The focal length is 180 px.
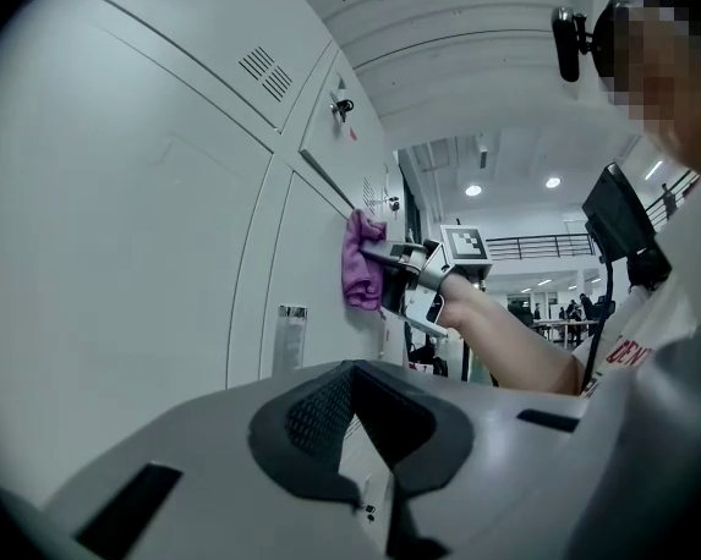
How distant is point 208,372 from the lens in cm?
10.6

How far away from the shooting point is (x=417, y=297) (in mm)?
237

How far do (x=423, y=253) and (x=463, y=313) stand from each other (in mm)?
98

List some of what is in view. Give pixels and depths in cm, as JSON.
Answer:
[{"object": "cloth", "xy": [362, 258], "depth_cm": 28.9}]

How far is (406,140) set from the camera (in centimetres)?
133.9

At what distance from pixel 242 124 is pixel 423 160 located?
5519mm

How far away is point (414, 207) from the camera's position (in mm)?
5806

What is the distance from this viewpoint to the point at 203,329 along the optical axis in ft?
0.353

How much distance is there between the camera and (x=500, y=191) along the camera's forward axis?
4568mm

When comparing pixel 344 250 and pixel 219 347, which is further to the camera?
pixel 344 250

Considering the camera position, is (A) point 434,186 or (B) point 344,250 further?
(A) point 434,186

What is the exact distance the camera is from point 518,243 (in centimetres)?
511.3

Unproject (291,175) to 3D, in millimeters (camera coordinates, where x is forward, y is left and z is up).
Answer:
(184, 66, 116)

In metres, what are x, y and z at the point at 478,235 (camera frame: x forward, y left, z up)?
(0.226, -0.183, 0.062)

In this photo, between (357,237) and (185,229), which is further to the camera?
(357,237)

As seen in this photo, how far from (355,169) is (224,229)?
28.6 centimetres

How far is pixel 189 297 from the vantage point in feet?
0.327

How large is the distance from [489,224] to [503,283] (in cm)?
218.1
